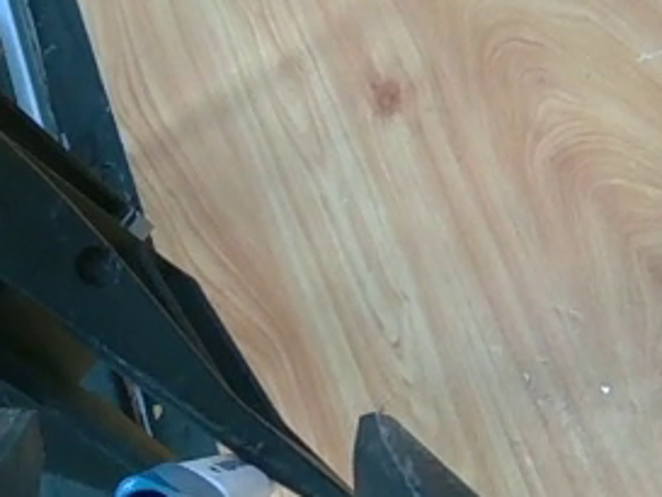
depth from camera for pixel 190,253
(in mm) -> ~432 millimetres.
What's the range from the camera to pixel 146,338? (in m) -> ~0.206 metres.
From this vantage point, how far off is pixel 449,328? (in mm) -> ~377 millimetres.
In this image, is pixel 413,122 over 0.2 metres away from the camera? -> Yes.
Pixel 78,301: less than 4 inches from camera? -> No.
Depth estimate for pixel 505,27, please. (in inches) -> ~16.0 inches.
